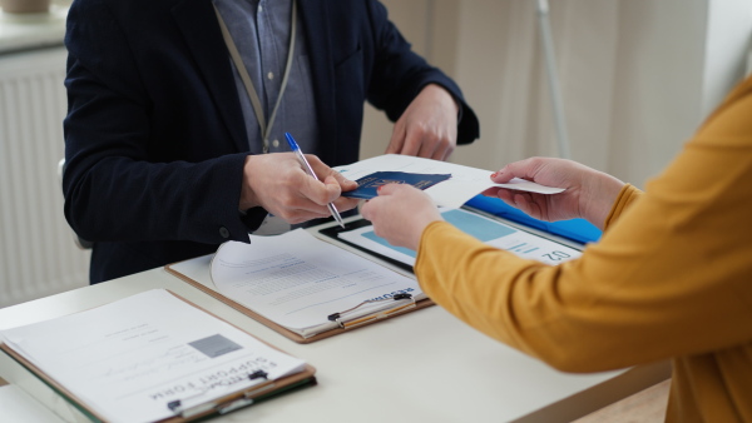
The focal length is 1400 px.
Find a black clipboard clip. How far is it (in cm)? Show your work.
Location: (223, 404)
Edges: (173, 413), (273, 383)
Size in pixels = √((273 - 173)² + (413 - 383)²) = 104 px
Actual size ≈ 10.9 cm
Distance = focal length × actual size / size in pixels = 1400 × 10.9 / 104 = 146.7 cm
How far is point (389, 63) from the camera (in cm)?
232.6
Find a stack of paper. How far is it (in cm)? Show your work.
Location: (305, 282)
Edges: (212, 269), (425, 297)
Size in pixels = √((425 - 212)² + (297 - 269)²) = 215 px
Actual size ≈ 27.2 cm
Distance = focal length × actual size / size in pixels = 1400 × 27.2 / 215 = 177.1 cm
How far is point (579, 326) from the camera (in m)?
1.294
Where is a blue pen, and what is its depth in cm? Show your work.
Location: (311, 173)
Edges: (286, 133), (344, 227)
Size in pixels = √((344 - 286)² + (227 - 133)²) = 110 px
Actual size ≈ 14.0 cm
Distance = focal length × actual size / size in pixels = 1400 × 14.0 / 110 = 178.2 cm
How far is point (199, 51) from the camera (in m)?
1.975
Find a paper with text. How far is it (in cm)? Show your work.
Location: (479, 232)
Edges: (339, 234), (579, 252)
Size in pixels = √((579 - 339)² + (252 - 234)²) = 241 px
Actual size ≈ 32.7 cm
Distance = focal length × actual size / size in pixels = 1400 × 32.7 / 241 = 190.0 cm
